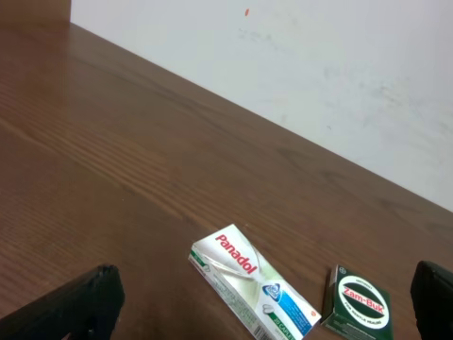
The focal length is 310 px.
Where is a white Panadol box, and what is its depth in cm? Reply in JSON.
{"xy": [277, 315], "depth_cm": 24.5}
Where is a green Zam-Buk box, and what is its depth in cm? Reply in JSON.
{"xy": [357, 316], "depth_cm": 28.0}
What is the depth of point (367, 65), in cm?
51.9
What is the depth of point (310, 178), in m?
0.497
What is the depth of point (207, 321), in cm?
25.1
